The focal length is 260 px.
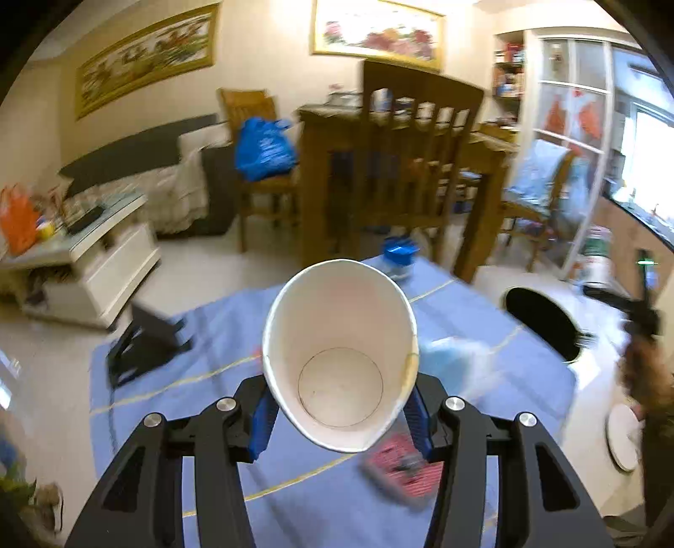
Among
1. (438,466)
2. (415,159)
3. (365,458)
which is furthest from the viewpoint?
(415,159)

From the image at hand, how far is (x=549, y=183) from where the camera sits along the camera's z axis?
1.113 m

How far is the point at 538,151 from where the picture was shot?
3.864ft

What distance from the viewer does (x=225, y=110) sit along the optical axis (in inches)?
36.01

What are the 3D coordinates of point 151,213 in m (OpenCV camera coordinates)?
(-1.232, -0.510, 1.312)

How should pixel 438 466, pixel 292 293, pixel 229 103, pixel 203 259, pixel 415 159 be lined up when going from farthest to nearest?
pixel 203 259
pixel 229 103
pixel 415 159
pixel 438 466
pixel 292 293

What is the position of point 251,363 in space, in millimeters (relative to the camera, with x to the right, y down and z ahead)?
(-109, 91, 302)

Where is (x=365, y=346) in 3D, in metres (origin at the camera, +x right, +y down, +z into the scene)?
(0.013, 0.027, 0.123)

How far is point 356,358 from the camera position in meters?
0.124

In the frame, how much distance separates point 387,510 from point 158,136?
8.415 feet

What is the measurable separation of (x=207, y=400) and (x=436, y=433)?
274 mm

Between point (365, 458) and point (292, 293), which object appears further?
point (365, 458)

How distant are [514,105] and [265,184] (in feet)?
7.296

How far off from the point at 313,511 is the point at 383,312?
204 mm

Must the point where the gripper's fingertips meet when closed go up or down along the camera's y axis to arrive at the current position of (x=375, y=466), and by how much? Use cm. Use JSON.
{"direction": "down", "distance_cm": 12.7}

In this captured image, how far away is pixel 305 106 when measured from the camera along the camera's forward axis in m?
0.663

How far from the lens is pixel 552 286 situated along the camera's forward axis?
1.325m

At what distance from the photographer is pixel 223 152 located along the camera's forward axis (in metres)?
1.241

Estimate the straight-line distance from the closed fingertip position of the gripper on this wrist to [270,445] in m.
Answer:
0.167

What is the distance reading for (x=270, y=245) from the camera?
1465 millimetres

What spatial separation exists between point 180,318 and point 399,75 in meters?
0.793

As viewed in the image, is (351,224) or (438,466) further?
(351,224)

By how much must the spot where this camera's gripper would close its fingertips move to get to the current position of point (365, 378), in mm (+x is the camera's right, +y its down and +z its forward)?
(13, 7, -13)

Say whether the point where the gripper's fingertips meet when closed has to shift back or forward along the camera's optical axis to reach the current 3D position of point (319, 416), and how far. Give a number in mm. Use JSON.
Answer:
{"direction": "back", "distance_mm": 19}

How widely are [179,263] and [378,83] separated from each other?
4.359ft

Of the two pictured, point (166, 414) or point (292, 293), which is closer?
point (292, 293)

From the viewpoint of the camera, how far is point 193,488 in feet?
0.553
